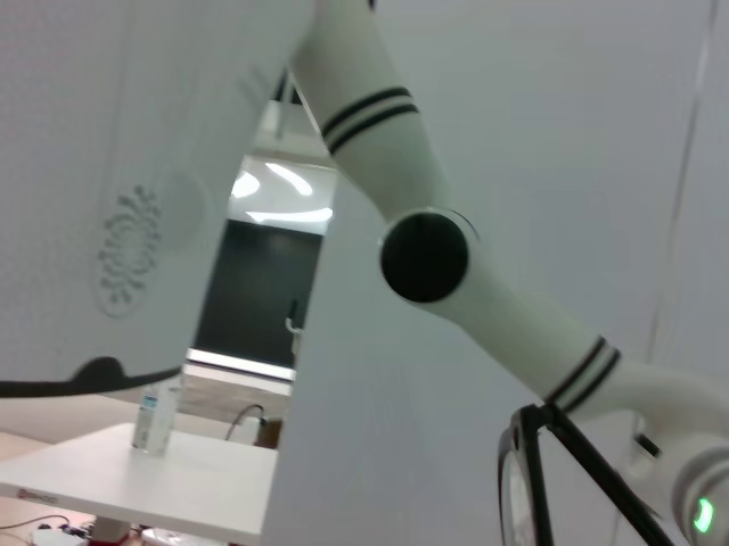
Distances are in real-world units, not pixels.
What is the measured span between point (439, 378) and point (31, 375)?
1.875 feet

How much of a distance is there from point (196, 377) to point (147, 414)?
3511mm

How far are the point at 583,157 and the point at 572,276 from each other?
0.130 metres

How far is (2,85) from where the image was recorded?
173mm

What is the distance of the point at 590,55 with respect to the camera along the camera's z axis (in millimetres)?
755

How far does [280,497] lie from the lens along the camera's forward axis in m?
0.748

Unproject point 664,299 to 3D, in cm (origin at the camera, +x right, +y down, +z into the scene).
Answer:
(30.1, 2.5, 71.6)

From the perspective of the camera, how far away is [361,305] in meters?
0.758

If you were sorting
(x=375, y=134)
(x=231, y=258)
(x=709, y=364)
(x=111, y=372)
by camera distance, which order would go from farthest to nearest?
(x=231, y=258), (x=709, y=364), (x=375, y=134), (x=111, y=372)

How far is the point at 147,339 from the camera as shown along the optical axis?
0.866 feet

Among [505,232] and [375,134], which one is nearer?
[375,134]

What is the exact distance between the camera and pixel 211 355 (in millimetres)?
4718

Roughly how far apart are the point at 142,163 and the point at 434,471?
22.31 inches

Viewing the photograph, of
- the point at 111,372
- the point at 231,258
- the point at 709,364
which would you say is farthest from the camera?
the point at 231,258

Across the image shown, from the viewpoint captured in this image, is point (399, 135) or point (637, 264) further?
point (637, 264)

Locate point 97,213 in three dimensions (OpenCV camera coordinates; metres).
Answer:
(-0.086, -0.019, 0.216)

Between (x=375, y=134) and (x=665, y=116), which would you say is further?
(x=665, y=116)

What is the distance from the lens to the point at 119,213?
22.8 cm

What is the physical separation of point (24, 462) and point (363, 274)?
1.649ft

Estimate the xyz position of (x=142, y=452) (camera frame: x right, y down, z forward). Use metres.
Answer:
(-0.342, 0.265, 1.038)

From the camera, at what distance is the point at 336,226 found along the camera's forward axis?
0.773 meters

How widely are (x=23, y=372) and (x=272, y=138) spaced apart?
12.441 ft

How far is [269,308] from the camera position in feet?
15.485
